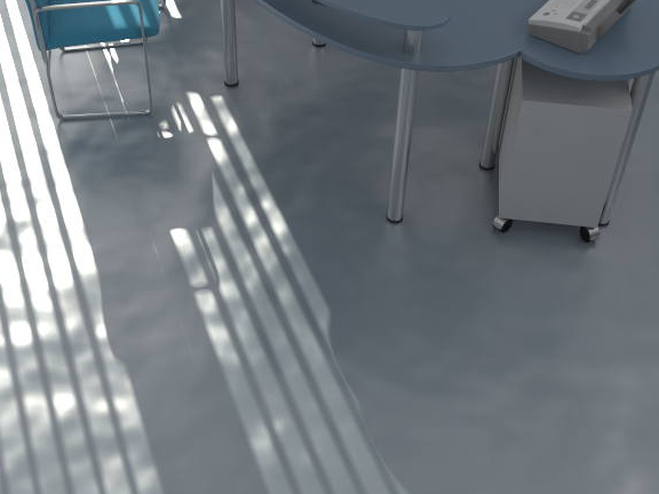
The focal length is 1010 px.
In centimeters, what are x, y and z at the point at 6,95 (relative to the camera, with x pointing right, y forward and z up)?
(-138, 425, 65)

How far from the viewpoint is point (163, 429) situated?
312 cm

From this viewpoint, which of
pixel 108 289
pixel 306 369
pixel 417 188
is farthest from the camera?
pixel 417 188

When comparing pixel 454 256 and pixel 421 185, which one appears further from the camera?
pixel 421 185

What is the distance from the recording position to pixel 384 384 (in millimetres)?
3263

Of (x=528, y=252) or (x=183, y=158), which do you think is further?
(x=183, y=158)

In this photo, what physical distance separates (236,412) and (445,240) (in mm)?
1050

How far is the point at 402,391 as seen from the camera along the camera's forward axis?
3.25 m

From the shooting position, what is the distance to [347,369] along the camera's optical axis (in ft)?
10.8

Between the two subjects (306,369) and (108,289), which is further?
(108,289)

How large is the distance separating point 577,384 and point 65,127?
2246 mm

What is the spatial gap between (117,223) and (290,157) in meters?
0.74

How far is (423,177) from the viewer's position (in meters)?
3.96

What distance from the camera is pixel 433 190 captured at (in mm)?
3910

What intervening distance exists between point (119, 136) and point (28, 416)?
1365 millimetres

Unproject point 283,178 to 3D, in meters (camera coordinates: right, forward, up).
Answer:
(-0.18, 3.93, 0.26)

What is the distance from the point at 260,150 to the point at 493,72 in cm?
114

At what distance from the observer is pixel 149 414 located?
10.3 feet

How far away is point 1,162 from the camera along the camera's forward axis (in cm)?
395

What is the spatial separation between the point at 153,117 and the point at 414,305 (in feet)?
4.69

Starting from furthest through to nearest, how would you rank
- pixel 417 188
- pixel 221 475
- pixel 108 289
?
1. pixel 417 188
2. pixel 108 289
3. pixel 221 475

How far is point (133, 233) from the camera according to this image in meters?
3.70

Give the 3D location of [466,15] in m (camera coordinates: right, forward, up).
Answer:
(0.46, 3.39, 0.77)
